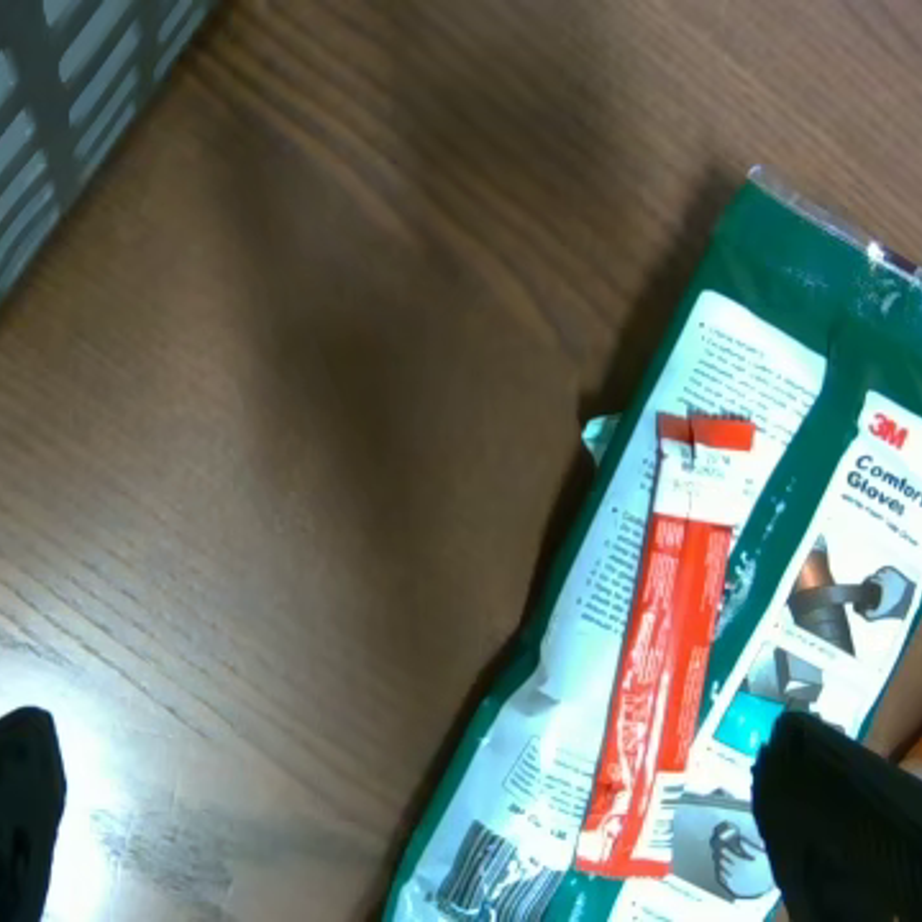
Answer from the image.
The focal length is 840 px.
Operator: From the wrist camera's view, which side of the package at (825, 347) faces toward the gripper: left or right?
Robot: left
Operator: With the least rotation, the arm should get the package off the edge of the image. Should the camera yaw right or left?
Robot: left
